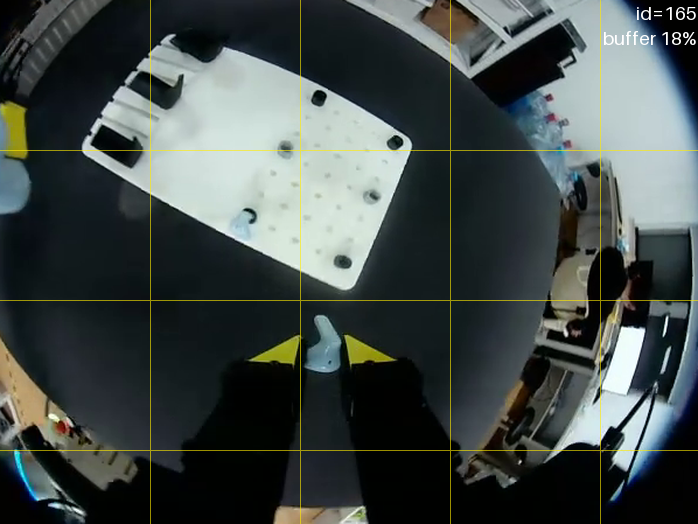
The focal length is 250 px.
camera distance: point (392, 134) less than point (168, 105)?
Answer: No.
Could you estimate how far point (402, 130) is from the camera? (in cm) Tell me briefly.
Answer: From where the picture was taken, point (402, 130) is about 22.0 centimeters away.
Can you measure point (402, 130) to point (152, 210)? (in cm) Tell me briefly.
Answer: The vector from point (402, 130) to point (152, 210) has a length of 24.3 centimeters.
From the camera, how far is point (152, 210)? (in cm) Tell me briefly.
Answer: The z-distance from the camera to point (152, 210) is 15.0 centimeters.
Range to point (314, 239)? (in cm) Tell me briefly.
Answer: The distance from the camera to point (314, 239) is 19.2 centimeters.
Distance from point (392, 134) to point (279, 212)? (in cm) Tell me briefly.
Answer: The direct distance between point (279, 212) and point (392, 134) works out to 13.0 centimeters.
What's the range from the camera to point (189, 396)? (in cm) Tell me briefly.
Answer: Point (189, 396) sits 16.7 centimeters from the camera.
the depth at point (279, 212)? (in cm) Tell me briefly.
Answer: Relative to the camera, point (279, 212) sits at a depth of 18.1 centimeters.
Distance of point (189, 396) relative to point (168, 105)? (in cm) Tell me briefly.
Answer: A straight line from point (168, 105) to point (189, 396) would be 25.7 centimeters long.
